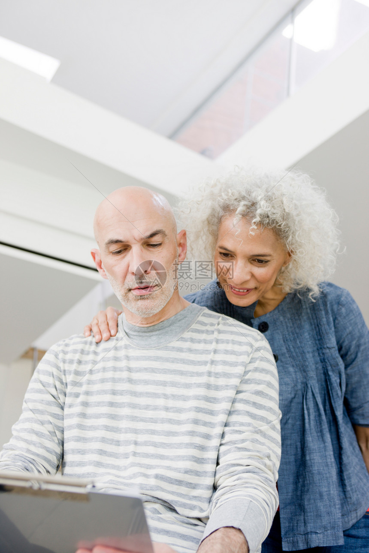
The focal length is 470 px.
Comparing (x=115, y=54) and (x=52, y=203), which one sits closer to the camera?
(x=52, y=203)

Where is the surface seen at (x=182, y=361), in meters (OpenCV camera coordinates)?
(0.00, 0.19, 1.04)

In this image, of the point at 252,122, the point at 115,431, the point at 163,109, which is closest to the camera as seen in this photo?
the point at 115,431

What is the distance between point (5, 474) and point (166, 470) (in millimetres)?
404

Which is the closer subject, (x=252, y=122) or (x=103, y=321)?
(x=103, y=321)

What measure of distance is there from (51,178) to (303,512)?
157cm

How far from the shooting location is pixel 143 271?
110 centimetres

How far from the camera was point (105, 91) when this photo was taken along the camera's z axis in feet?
11.5

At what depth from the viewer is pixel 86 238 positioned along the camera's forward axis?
86.4 inches

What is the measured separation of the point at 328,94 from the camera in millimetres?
1680

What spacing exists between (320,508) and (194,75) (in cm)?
314

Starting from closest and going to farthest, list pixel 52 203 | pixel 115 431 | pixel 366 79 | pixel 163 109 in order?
pixel 115 431 → pixel 366 79 → pixel 52 203 → pixel 163 109

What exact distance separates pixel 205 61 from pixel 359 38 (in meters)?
1.98

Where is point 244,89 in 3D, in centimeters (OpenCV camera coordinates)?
(42, -130, 327)

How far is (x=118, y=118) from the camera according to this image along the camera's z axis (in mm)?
1972

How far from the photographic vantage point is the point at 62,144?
1.78 meters

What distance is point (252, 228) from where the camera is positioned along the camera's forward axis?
4.12 ft

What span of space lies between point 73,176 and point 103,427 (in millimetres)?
1305

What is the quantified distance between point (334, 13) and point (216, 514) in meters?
2.37

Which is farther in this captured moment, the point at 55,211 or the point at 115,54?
the point at 115,54

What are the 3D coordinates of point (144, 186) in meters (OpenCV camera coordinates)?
(-0.17, -0.38, 1.97)

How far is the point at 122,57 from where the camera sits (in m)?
3.23

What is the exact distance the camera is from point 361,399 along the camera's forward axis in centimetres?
131
